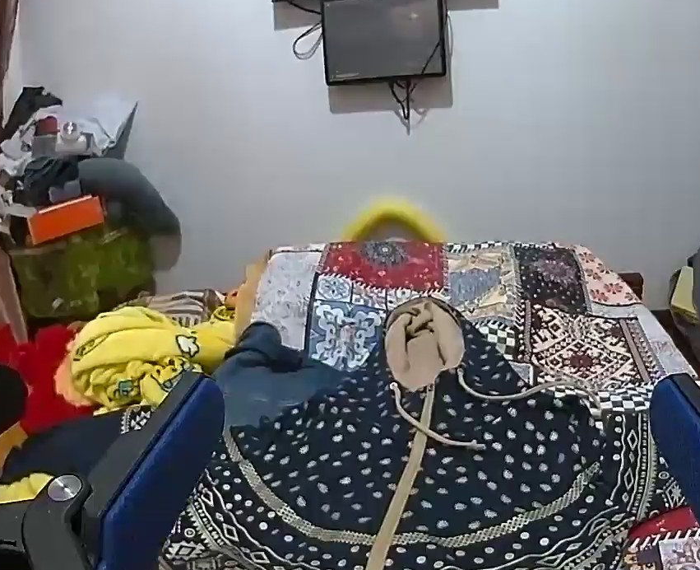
<question>Which sits closer to the camera, the surface at (220, 242) or the surface at (275, 320), in this frame?</question>
<answer>The surface at (275, 320).</answer>
<question>Compute the depth of the surface at (405, 525) in camera coordinates. Don't use digits.</question>
<answer>Forty-three centimetres.</answer>
<question>Distance of the surface at (528, 69) from camera < 80 centimetres? True or false?</question>
<answer>False.</answer>
